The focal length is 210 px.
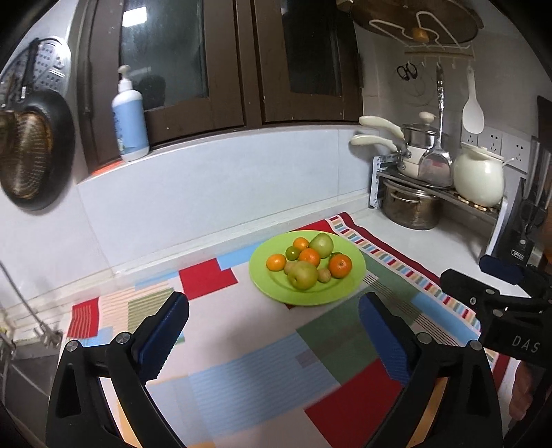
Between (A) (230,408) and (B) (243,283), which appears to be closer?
(A) (230,408)

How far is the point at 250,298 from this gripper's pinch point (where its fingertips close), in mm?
238

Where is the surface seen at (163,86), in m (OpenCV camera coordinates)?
(-0.230, -0.307, 0.316)

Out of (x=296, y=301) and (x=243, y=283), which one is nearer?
(x=296, y=301)

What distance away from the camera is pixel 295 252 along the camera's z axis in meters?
0.415

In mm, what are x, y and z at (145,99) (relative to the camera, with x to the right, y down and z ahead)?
(-264, -276, 312)

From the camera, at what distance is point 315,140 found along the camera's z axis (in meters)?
0.456

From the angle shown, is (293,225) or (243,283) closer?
(243,283)

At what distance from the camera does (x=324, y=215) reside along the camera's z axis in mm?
542

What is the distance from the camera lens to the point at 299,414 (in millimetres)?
176

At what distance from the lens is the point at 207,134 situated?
15.78 inches

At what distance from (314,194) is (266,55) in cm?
37.4

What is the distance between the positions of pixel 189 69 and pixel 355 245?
541 mm

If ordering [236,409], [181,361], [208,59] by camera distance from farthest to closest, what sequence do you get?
1. [208,59]
2. [181,361]
3. [236,409]

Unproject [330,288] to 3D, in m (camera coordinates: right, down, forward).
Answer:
(0.097, 0.092, 0.342)

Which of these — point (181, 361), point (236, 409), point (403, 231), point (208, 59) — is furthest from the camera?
point (403, 231)

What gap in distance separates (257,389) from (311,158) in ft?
1.529

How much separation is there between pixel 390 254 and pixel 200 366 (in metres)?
0.421

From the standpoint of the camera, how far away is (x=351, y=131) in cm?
49.2

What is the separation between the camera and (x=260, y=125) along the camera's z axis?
447 millimetres

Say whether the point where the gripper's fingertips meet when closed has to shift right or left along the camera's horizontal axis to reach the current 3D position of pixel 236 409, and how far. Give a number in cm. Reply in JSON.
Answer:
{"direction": "left", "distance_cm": 4.3}

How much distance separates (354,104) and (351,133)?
5.80 inches

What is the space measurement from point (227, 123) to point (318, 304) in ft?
1.321

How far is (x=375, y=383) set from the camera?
19.4 cm

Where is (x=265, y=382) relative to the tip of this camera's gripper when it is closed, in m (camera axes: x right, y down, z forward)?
(-0.010, 0.152, 0.088)

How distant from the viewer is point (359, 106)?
0.547m

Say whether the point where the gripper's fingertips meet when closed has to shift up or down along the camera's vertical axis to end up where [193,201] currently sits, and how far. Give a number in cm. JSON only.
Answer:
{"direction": "up", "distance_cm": 9.8}
